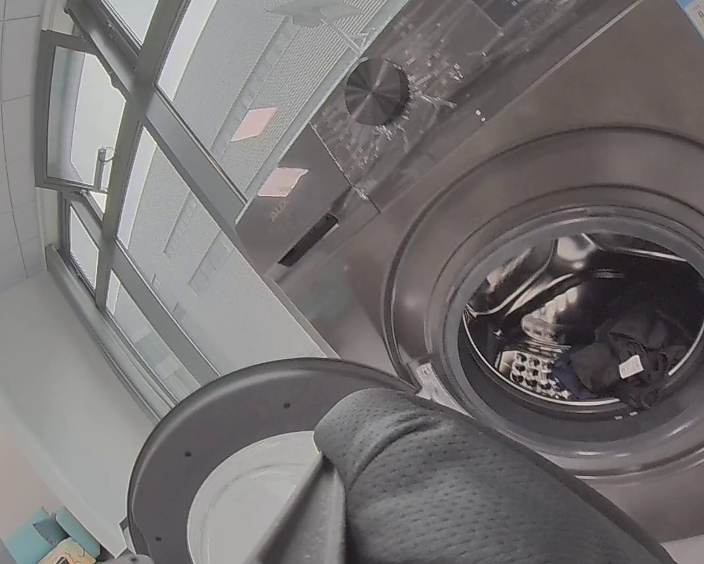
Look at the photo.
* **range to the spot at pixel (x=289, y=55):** 1.109 m
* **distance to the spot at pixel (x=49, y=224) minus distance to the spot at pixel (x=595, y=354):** 2.389 m
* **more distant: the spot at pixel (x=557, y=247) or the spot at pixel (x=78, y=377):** the spot at pixel (x=78, y=377)
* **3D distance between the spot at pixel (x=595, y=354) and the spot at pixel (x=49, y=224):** 4.332 m
